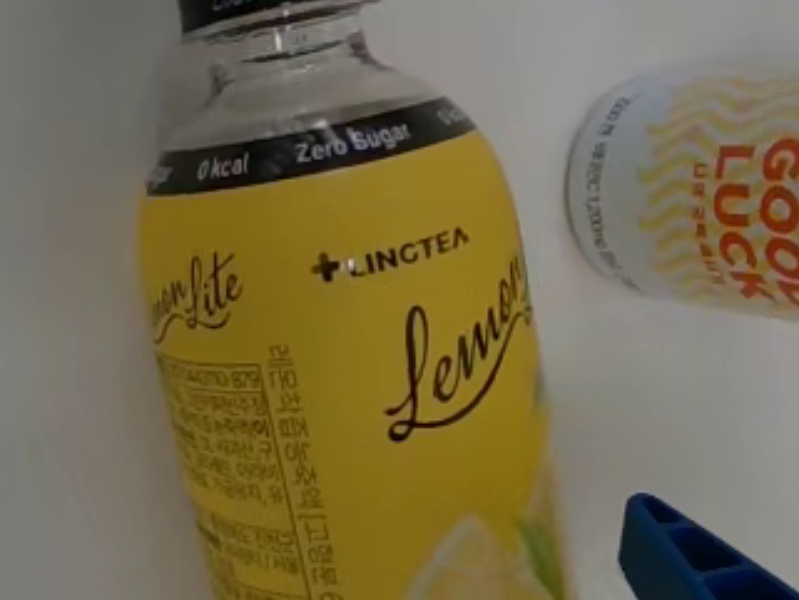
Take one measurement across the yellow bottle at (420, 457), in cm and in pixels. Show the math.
Physical size ≈ 5.8 cm
Endpoints: (190, 495), (549, 436)
Size in the image = √((549 − 190)² + (495 − 436)²) = 364 px
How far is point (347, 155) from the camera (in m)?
0.136
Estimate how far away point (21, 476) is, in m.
0.181
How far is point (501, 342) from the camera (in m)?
0.145
